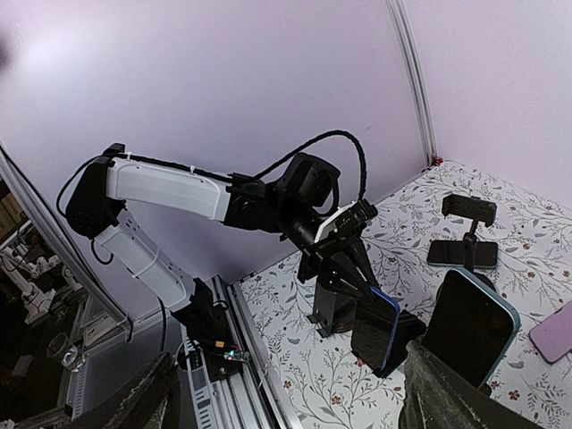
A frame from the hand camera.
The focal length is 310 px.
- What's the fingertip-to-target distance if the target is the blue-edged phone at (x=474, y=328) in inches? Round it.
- Roughly 6 inches
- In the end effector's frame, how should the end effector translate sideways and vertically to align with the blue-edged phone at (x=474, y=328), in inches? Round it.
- Right: 5 inches / down: 2 inches
